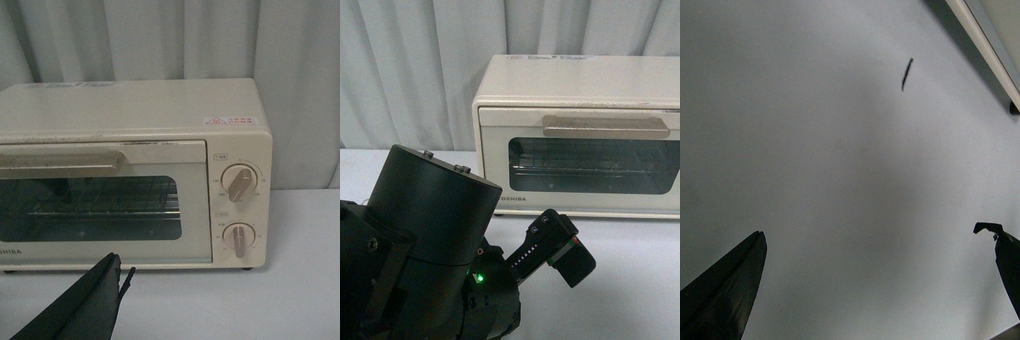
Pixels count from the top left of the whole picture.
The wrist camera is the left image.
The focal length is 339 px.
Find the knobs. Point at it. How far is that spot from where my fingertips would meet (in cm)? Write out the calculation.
Where the fingertips would meet: at (242, 255), depth ≈ 10.0 cm
Knobs: at (238, 183), depth ≈ 33.6 cm
Ahead = object depth - fingertip depth = 33.6 - 10.0 = 23.6 cm
Right of the fingertips ≈ 1.5 cm
Down from the fingertips ≈ -1.9 cm
Straight-line distance = √(ahead² + right² + down²) = √(23.6² + 1.5² + (-1.9)²) = 23.7 cm
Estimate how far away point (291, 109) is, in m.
0.51
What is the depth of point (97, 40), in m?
0.46
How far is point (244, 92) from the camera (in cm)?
41.8
